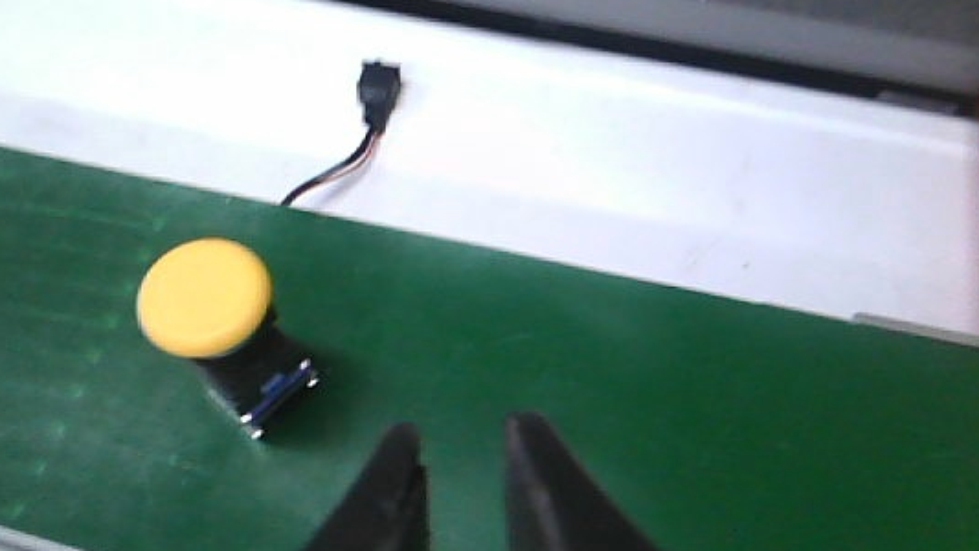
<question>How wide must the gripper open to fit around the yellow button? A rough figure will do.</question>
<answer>Roughly 0.04 meters.</answer>
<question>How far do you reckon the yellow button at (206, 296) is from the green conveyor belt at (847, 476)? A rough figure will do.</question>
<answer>Roughly 0.22 meters.</answer>
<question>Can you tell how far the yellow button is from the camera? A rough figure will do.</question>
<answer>Roughly 0.26 meters.</answer>
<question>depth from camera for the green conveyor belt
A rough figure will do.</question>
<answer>Roughly 0.30 meters.</answer>
